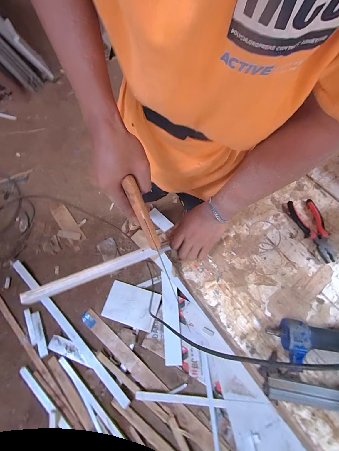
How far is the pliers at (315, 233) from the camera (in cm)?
47.9
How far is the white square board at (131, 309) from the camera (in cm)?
112.0
